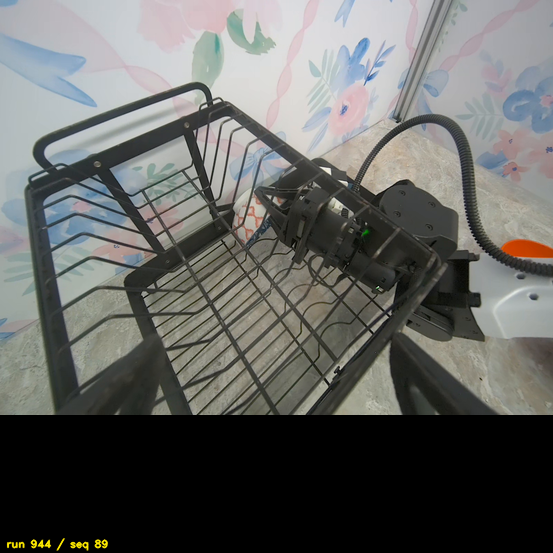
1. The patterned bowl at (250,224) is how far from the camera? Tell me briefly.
Estimated at 33.1 centimetres.
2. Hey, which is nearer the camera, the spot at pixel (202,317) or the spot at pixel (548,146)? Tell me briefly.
It's the spot at pixel (202,317).
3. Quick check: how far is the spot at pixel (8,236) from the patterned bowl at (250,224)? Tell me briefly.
Roughly 31.3 centimetres in a straight line.
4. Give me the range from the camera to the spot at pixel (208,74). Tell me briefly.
Looks like 34.2 centimetres.
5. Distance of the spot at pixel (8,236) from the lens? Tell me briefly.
30.0 centimetres or so.
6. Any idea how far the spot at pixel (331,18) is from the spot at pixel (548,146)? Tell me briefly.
I get 54.4 centimetres.
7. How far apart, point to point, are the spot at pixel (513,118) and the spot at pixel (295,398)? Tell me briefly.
approx 71.6 centimetres
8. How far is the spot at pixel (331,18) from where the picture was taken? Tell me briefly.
It's 41.5 centimetres away.
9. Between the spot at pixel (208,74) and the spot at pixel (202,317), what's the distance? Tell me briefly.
roughly 34.7 centimetres
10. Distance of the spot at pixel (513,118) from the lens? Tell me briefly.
Around 54.0 centimetres.
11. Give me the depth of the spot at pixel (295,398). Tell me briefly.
The spot at pixel (295,398) sits about 30.1 centimetres away.
